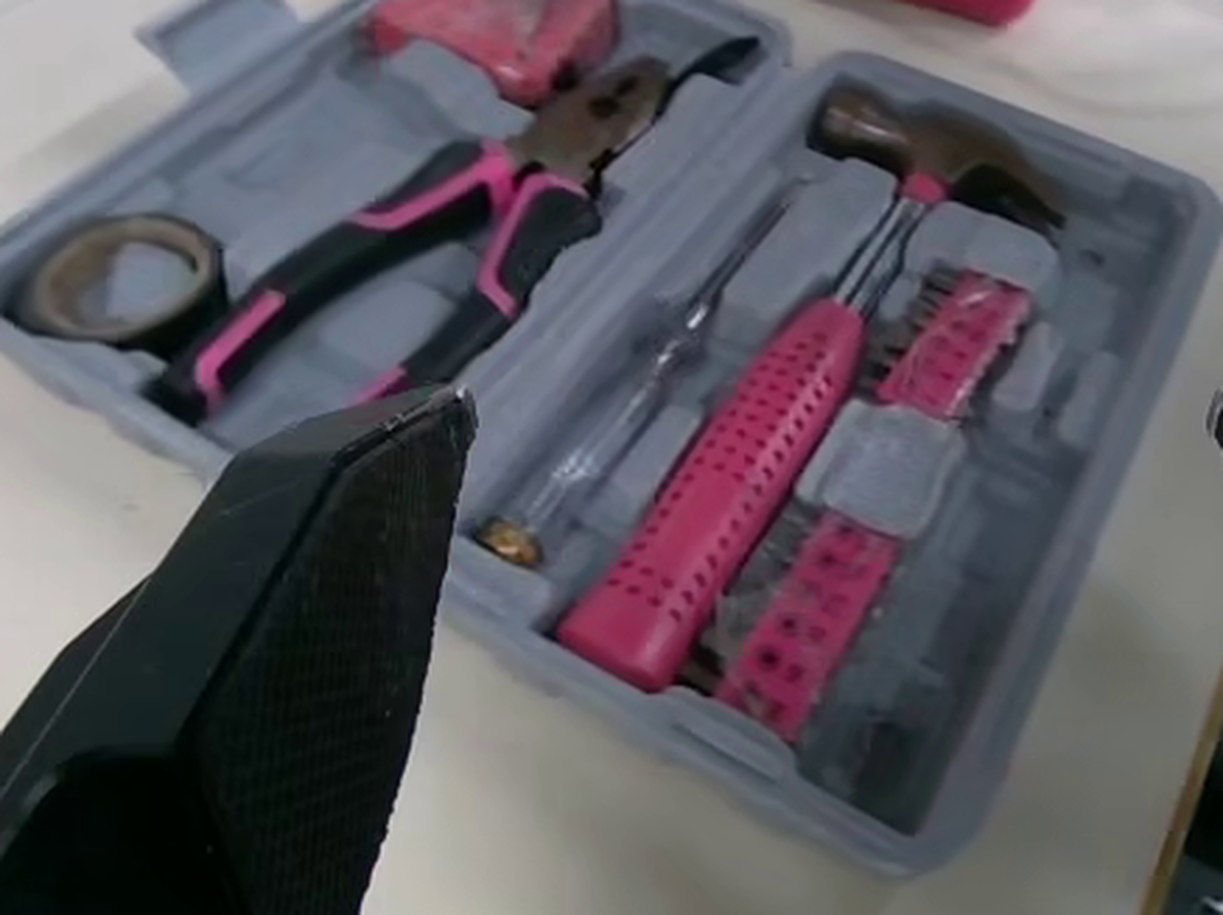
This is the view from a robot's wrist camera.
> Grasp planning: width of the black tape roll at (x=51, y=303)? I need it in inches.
1.7 inches
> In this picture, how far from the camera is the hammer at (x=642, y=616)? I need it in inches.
8.0 inches
